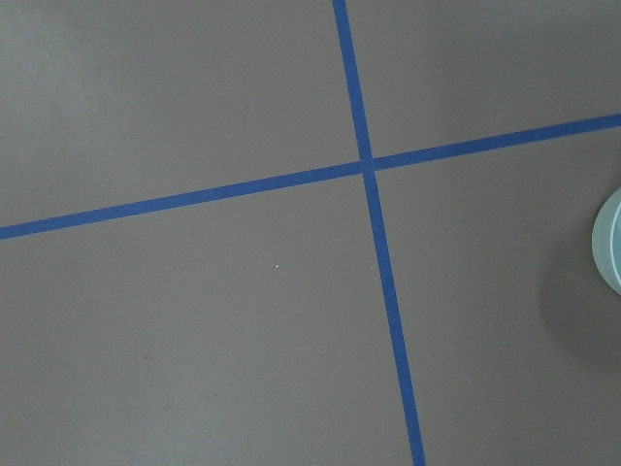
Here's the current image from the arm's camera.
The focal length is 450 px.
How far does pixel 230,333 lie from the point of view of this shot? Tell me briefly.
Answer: 38.0 centimeters or so.
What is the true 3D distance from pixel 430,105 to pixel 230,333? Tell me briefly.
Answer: 25.0 centimeters
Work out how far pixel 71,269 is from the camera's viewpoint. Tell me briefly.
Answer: Somewhere near 38.6 centimeters.
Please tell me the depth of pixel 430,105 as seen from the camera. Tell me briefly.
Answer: Around 36.2 centimeters.
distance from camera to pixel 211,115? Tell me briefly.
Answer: Its depth is about 37.3 centimeters.
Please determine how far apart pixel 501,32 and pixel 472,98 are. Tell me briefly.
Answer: Just about 5.6 centimeters.
